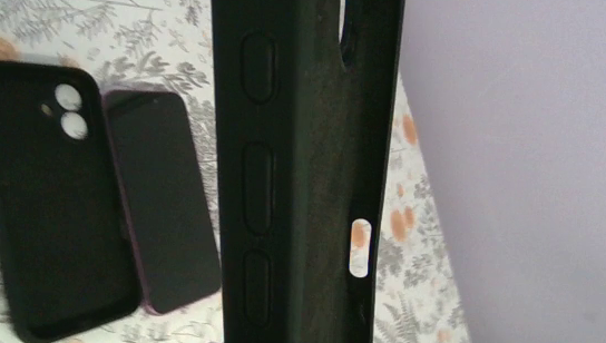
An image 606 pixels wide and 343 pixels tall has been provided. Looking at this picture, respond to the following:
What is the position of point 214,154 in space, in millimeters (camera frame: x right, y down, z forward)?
(-71, -13, 377)

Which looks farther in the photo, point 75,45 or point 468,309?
point 468,309

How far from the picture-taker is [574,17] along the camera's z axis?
0.69 metres

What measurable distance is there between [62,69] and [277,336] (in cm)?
26.6

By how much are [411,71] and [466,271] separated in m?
0.33

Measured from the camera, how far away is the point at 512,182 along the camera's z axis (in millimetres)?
748

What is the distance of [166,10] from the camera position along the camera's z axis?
37.2cm

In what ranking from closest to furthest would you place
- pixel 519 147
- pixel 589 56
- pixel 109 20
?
pixel 109 20 < pixel 589 56 < pixel 519 147

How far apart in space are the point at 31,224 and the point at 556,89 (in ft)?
2.28

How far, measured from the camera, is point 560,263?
72.5 cm

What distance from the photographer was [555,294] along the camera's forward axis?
73.1 cm

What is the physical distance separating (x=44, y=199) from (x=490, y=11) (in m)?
0.69

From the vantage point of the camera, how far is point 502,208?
0.76 metres

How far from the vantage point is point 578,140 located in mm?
704

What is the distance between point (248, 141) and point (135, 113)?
10.81 inches

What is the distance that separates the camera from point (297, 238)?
0.204 ft

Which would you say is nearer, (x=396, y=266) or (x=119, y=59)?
(x=119, y=59)

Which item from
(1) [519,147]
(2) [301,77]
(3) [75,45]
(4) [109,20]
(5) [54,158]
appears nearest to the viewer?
(2) [301,77]

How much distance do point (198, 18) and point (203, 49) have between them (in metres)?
0.03

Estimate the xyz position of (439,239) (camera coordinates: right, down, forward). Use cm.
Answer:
(19.7, 10.1, 72.9)

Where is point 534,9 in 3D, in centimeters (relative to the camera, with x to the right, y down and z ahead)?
(31.7, -22.4, 71.7)

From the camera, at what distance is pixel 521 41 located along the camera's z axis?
729mm

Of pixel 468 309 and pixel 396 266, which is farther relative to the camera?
pixel 468 309
